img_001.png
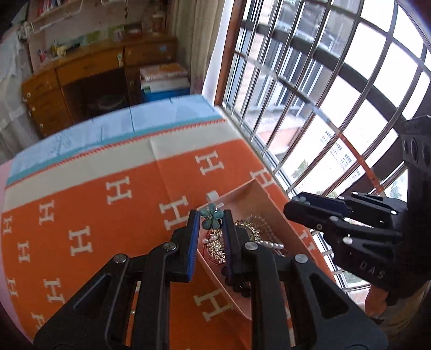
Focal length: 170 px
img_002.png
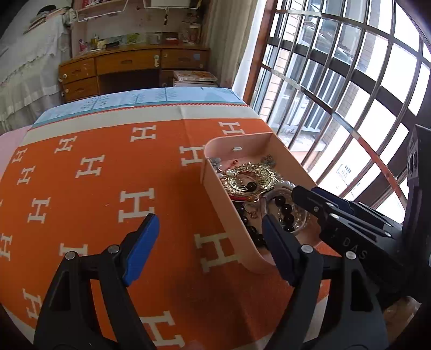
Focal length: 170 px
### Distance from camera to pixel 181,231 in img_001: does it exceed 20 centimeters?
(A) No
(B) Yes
(A)

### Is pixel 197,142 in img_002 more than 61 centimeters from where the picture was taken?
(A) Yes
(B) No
(B)

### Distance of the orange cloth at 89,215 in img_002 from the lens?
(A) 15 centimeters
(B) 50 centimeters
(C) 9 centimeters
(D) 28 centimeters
(A)

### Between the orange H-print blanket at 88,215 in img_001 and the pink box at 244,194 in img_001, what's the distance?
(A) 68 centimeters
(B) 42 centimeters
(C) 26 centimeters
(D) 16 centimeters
(C)

